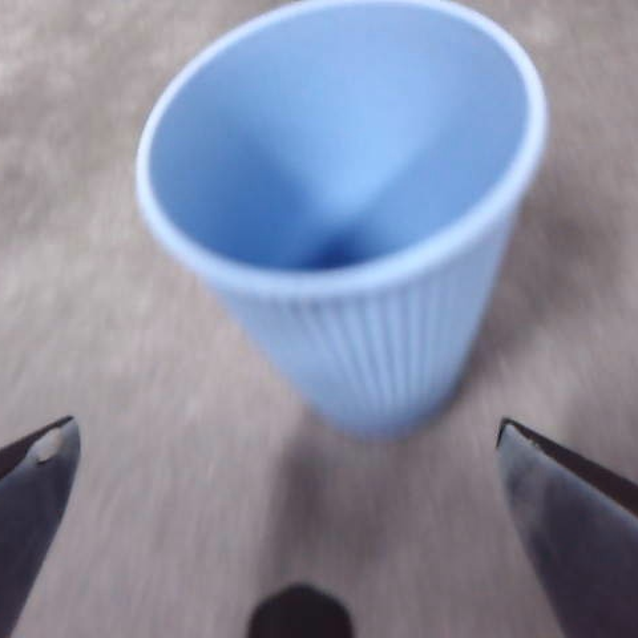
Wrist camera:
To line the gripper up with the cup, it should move 1.4 centimeters to the right and 5.2 centimeters up.
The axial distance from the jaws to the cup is 6.1 centimeters.
